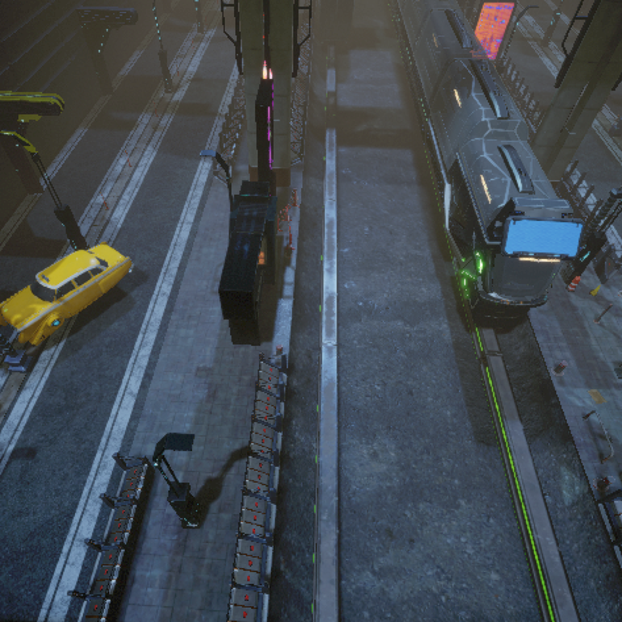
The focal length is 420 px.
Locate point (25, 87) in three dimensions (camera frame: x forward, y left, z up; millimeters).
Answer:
(22123, 14881, 11527)

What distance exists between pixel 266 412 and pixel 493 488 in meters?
8.28

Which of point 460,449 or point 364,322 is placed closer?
point 460,449

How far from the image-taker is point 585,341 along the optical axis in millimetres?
17674

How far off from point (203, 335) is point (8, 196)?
1369 cm

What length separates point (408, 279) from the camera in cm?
2113

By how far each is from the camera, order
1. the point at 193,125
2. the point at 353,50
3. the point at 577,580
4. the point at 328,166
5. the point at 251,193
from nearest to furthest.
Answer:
the point at 577,580
the point at 251,193
the point at 328,166
the point at 193,125
the point at 353,50

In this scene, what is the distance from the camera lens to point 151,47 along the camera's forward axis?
36.5 metres

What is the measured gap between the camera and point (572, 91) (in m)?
20.1

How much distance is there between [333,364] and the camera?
16589 mm

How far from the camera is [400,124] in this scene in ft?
104

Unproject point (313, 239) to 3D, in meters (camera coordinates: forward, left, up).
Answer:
(22.43, -0.08, 3.62)

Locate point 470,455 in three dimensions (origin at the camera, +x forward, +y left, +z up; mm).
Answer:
(15178, -5724, -5284)

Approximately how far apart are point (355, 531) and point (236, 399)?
19.7ft

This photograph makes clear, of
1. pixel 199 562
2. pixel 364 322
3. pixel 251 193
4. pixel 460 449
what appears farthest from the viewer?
pixel 364 322

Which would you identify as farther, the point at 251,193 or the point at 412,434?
the point at 251,193

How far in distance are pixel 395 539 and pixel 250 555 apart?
191 inches

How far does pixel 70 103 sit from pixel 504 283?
89.6 ft

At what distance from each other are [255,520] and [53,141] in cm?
2483

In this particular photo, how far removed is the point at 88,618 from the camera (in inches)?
390

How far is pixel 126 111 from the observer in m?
29.0

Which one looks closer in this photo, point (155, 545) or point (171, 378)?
point (155, 545)

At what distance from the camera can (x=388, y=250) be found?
22498mm
